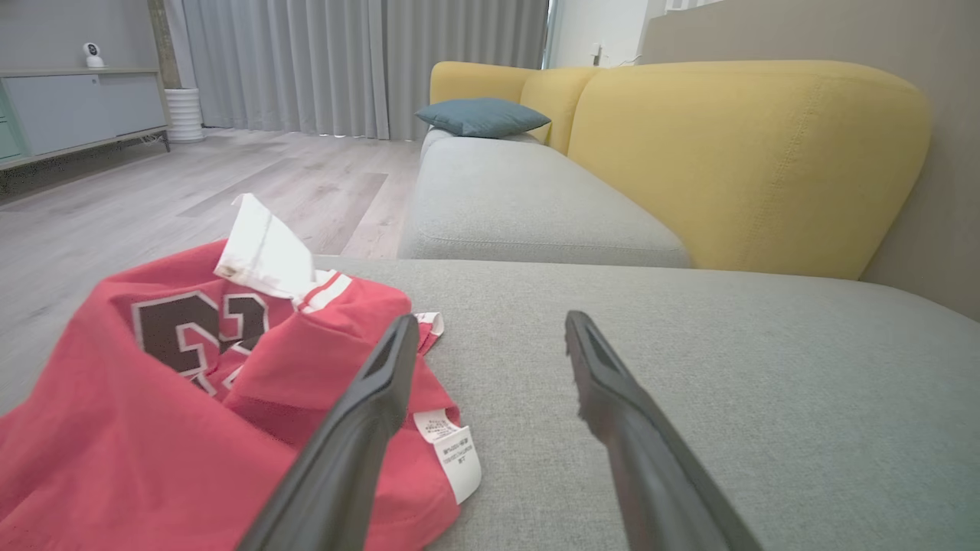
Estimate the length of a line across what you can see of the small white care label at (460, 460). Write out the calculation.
Physical size: about 5.1 cm
Opposite edges: (434, 411), (476, 489)
Size in pixels = sqrt((476 - 434)^2 + (489 - 411)^2) = 89 px
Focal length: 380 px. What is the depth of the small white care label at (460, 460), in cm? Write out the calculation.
Distance from the camera = focal length * physical size / size in pixels = 380 * 5.1 / 89 = 21.8 cm
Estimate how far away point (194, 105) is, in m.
2.611
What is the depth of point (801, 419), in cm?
27.1
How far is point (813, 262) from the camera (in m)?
0.670
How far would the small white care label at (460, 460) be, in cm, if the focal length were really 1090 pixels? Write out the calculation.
Distance from the camera = focal length * physical size / size in pixels = 1090 * 5.1 / 89 = 62.5 cm
